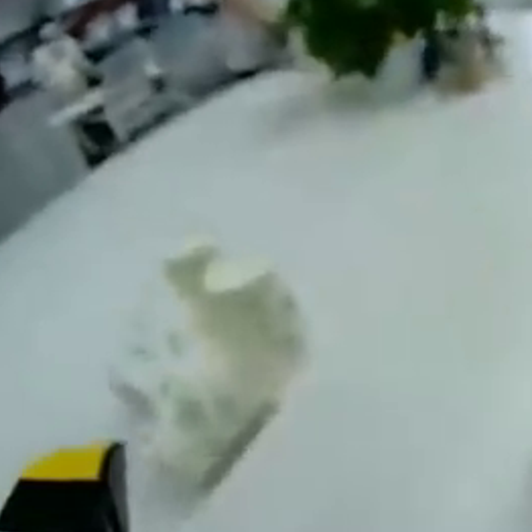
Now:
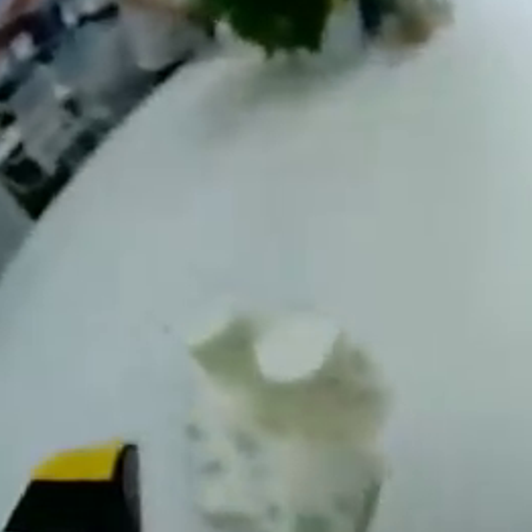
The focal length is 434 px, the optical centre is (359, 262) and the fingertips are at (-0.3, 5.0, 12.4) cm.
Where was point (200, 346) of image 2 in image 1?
[169, 261]
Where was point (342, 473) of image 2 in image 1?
[235, 380]
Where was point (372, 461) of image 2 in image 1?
[272, 395]
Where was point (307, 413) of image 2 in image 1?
[226, 328]
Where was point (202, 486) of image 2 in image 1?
[128, 366]
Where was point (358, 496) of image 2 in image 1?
[247, 406]
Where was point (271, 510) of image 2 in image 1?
[163, 387]
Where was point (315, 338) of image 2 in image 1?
[252, 268]
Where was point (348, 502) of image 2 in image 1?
[230, 404]
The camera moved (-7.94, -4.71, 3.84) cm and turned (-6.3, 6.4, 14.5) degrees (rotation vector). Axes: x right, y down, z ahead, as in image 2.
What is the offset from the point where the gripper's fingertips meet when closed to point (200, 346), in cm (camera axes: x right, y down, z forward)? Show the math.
In image 1: (169, 261)
Lens distortion: too large to triangulate
Depth by eye ≈ 26.3 cm
Right of the camera ≈ -10.3 cm
Down from the camera ≈ 5.4 cm
Offset = (right, down, depth) − fingertips = (-10.3, 5.4, 26.3) − (-0.3, 5.0, 12.4) = (-10.0, 0.4, 13.9) cm
If I closed now, would that point be between the fingertips? no
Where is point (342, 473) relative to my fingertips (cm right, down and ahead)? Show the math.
In image 1: (235, 380)
Lens distortion: large, but it has little effect on this depth
Corrected for the turn = (235, 380) rotated by (6.3, -6.4, -14.5) degrees = (214, 367)
Parallax in x = 214 − 342 = -128 px
Pixels from centre = 214 − 359 = -145 px
Depth = (focal length × move right − pixels from centre × move ahead) / parallax = (434 × (-7.94) − (-145) × 3.84) / (-128) = (-3445.96 − (-556.8)) / (-128) = -2889.16 / (-128) = 22.6 cm
Right of the camera ≈ -1.0 cm
Down from the camera ≈ 12.0 cm
Offset = (right, down, depth) − fingertips = (-1.0, 12.0, 22.6) − (-0.3, 5.0, 12.4) = (-0.7, 7.0, 10.2) cm
If I closed now, would that point be between the fingertips? no
